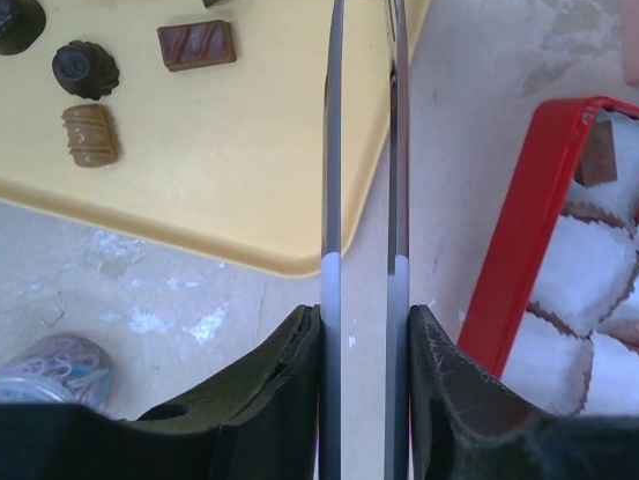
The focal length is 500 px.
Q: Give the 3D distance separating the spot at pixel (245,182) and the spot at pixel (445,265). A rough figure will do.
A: The distance is about 0.13 m.
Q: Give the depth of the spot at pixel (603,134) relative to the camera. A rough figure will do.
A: Depth: 0.26 m.
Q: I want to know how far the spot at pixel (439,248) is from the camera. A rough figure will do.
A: Its depth is about 0.30 m.
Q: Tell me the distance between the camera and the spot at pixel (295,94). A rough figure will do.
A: Maybe 0.28 m.
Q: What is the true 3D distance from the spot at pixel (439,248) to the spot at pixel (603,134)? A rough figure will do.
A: Straight line: 0.11 m.
